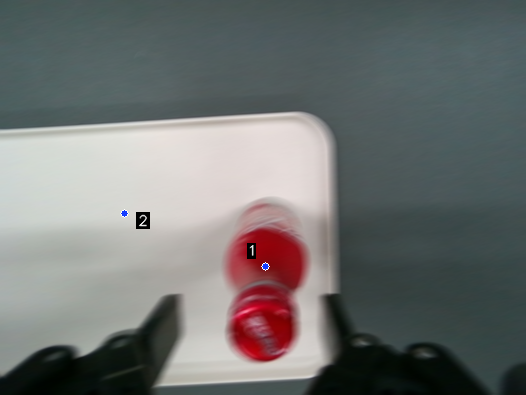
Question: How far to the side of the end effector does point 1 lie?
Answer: 9 mm to the right.

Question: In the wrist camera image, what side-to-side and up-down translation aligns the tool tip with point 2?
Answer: 131 mm to the left, 18 mm up.

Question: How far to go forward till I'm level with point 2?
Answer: 159 mm.

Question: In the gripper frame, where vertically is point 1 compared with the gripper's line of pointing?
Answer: 14 mm up.

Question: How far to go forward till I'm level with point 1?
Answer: 17 mm.

